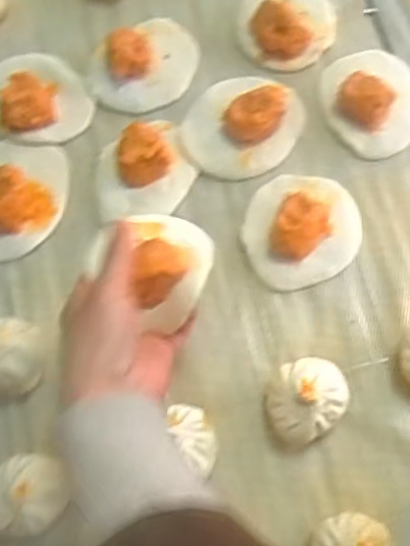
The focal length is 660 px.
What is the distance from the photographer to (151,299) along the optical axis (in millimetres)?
425

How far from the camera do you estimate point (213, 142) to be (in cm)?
53.4

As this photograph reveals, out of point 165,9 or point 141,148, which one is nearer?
point 141,148

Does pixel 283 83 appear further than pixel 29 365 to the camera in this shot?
Yes

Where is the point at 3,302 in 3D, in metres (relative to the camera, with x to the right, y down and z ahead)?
(-0.154, 0.022, 0.524)

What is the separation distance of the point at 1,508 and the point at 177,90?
13.42 inches

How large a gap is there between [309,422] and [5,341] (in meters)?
0.214

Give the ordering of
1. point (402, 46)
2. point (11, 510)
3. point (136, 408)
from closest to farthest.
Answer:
point (136, 408)
point (11, 510)
point (402, 46)

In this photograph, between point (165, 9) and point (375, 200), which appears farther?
point (165, 9)

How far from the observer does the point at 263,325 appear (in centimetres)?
49.1

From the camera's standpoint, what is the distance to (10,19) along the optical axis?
1.880 feet

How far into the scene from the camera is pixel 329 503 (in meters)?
0.456

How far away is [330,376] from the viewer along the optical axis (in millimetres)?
447

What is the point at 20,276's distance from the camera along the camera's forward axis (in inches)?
20.68

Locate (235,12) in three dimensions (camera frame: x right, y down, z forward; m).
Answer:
(0.027, -0.232, 0.574)

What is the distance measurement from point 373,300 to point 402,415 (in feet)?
0.288

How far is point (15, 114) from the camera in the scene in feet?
1.743

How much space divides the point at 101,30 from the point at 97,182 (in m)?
0.149

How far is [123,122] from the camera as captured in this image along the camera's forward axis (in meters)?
0.551

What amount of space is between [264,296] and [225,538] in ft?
0.733

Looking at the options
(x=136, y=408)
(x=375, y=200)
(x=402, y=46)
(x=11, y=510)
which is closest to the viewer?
(x=136, y=408)

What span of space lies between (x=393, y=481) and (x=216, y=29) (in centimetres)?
39.6

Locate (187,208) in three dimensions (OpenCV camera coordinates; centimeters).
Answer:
(-1.4, -5.1, 52.3)
